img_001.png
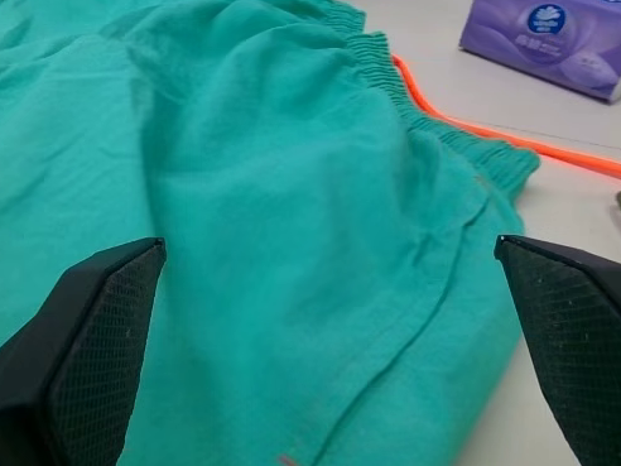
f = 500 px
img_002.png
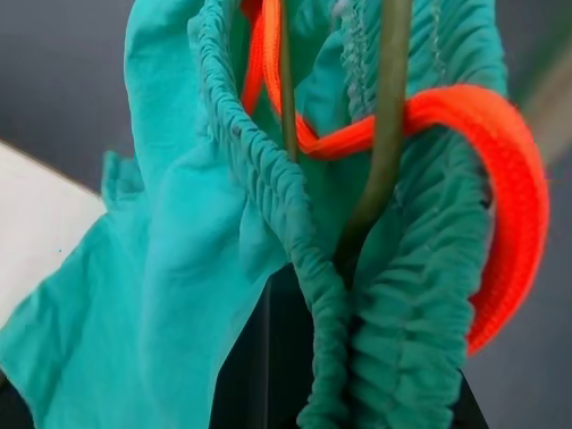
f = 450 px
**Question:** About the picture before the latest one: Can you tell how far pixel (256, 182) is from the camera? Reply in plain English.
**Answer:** Seen from the camera, pixel (256, 182) lies at a depth of 18.1 centimeters.

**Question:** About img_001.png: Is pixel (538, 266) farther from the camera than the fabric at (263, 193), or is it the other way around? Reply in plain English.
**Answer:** Of the pair pixel (538, 266) and the fabric at (263, 193), the one farther out is the fabric at (263, 193).

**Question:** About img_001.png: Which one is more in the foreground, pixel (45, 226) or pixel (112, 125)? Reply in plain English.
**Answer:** Depth-wise, of pixel (45, 226) and pixel (112, 125), the nearer is pixel (45, 226).

